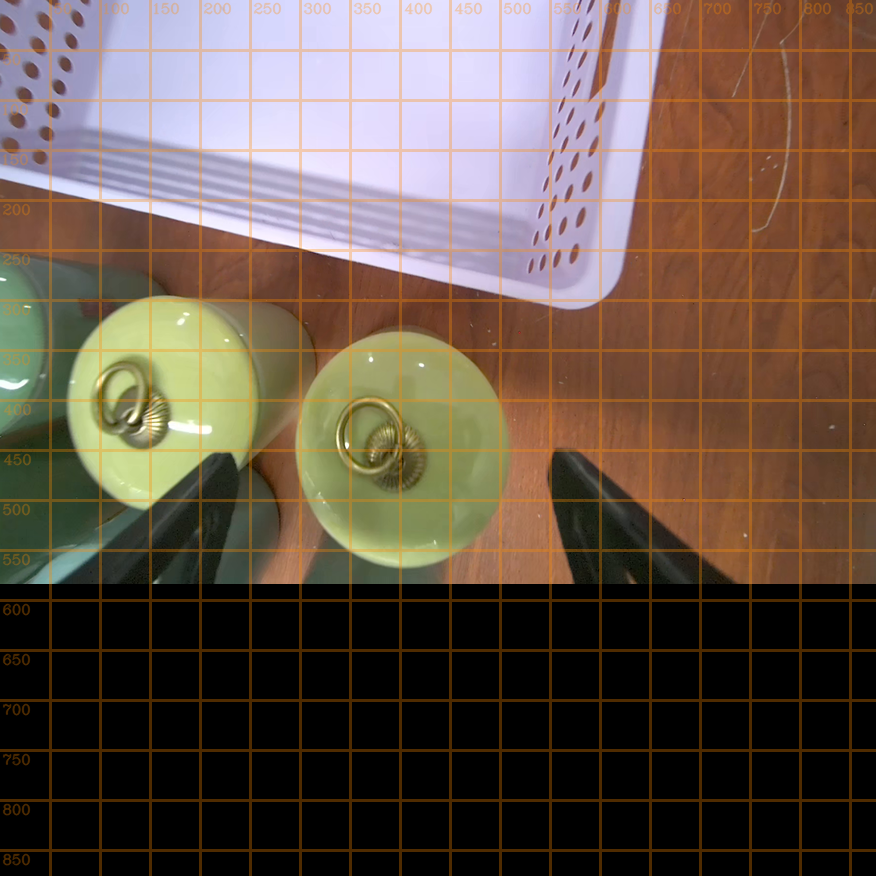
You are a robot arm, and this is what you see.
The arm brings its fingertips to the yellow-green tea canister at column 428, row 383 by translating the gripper 10 millimeters right, 7 millimeters up and 27 millimeters forward.
